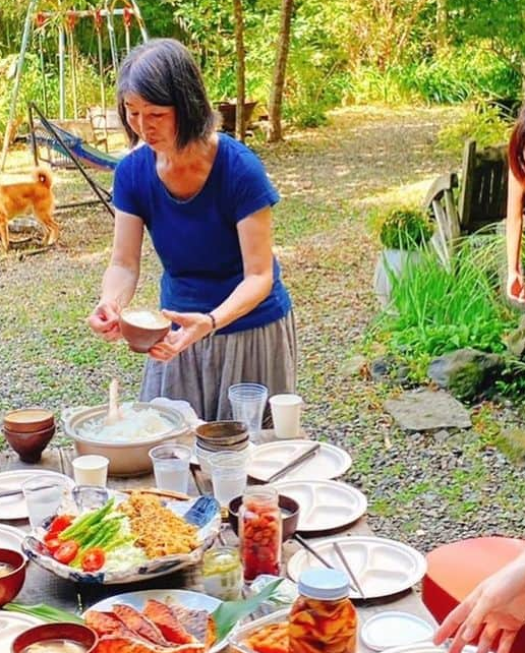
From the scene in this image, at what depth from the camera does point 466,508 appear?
4.90 m

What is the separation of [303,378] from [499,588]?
469 centimetres

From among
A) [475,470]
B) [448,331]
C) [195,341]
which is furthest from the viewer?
[448,331]

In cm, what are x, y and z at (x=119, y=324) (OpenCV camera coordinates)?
(-38, -1, 312)

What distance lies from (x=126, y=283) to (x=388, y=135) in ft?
38.7

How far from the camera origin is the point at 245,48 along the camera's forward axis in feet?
56.4

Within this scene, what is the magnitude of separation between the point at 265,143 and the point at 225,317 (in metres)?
11.4

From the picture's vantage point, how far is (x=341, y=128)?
15803mm

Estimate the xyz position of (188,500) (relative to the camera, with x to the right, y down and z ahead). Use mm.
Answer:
(-163, 385, 2646)

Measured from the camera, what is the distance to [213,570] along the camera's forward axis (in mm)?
2361

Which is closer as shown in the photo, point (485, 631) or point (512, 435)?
point (485, 631)

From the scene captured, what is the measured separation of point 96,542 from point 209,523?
24 centimetres

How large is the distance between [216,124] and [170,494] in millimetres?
1238

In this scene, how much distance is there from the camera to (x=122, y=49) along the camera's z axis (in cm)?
1689

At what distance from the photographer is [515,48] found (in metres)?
14.8

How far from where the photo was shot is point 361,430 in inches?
229

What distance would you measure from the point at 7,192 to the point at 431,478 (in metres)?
5.60

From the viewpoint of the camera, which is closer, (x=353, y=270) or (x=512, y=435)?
(x=512, y=435)

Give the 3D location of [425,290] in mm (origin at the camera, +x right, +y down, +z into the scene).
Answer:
(957, -213, 6859)

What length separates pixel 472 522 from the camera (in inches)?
188

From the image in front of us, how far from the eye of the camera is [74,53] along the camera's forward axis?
14100 millimetres

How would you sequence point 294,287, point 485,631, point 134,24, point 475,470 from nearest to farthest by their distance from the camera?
point 485,631 → point 475,470 → point 294,287 → point 134,24

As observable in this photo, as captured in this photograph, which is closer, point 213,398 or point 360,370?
point 213,398
